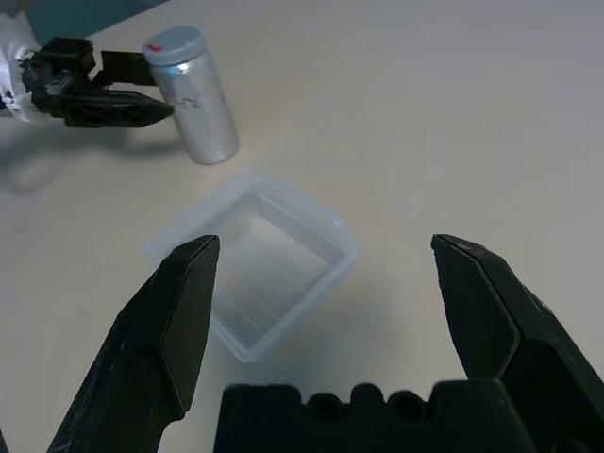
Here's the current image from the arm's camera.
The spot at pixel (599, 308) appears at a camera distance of 20.5 cm.
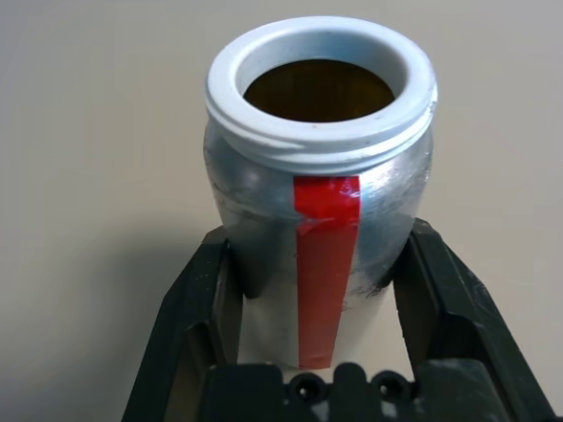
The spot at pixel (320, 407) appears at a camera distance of 5.7 cm.
